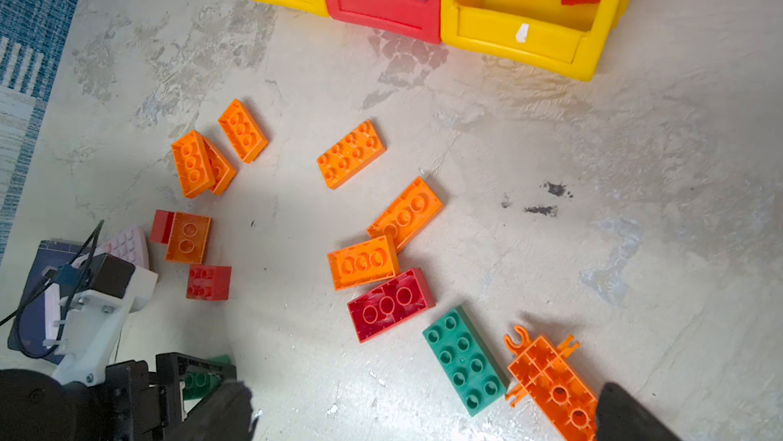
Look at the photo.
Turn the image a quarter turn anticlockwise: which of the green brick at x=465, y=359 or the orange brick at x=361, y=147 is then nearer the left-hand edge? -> the orange brick
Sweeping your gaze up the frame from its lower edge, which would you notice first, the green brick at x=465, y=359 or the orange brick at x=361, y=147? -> the green brick
